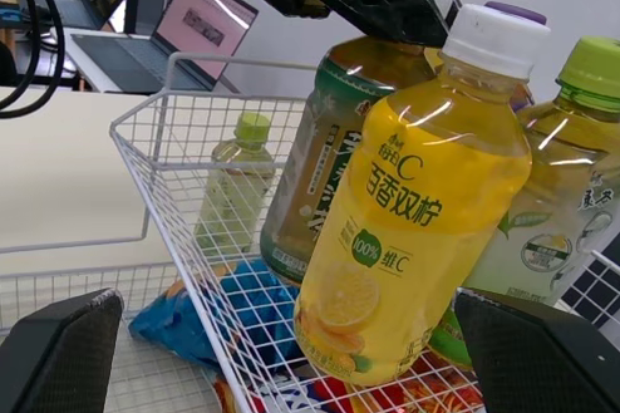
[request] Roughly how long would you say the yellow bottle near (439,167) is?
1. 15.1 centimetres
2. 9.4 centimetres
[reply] 1. 15.1 centimetres
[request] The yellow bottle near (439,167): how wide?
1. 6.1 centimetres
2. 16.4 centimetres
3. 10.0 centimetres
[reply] 1. 6.1 centimetres
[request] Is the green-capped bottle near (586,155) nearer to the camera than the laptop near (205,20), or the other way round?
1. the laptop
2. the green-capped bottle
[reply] 2. the green-capped bottle
